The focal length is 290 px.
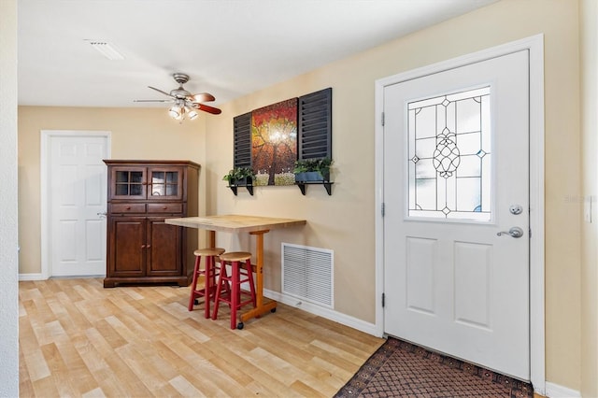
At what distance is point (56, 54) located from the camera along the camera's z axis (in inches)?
104

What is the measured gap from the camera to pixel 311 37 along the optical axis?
2.37 m

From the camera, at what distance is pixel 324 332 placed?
255 centimetres

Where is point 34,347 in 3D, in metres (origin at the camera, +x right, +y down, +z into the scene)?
(-2.08, 1.16, 2.26)

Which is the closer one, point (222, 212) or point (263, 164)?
point (263, 164)

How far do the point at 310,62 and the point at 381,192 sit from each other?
1443 mm

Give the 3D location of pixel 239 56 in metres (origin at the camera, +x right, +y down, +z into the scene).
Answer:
(-0.56, -1.33, 2.70)

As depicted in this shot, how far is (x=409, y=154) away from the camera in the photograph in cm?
231

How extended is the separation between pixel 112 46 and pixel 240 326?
2.69 m

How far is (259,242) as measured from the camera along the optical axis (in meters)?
2.86

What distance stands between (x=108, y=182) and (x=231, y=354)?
2.91m

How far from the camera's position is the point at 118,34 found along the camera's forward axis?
7.55 ft

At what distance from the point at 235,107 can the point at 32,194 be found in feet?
10.5

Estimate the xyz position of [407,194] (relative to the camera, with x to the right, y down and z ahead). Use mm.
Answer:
(878, -34, 2326)

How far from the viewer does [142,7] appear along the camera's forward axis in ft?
6.54

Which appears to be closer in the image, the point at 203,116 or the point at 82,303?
the point at 82,303

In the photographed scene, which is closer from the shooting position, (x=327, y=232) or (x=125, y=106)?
(x=327, y=232)

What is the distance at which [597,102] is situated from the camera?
4.32 feet

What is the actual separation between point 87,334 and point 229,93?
2.92m

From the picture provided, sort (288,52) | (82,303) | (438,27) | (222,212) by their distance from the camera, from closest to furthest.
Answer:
1. (438,27)
2. (288,52)
3. (82,303)
4. (222,212)

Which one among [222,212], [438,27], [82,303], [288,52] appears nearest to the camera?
[438,27]

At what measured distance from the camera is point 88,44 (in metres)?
2.46

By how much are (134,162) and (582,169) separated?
4376 millimetres
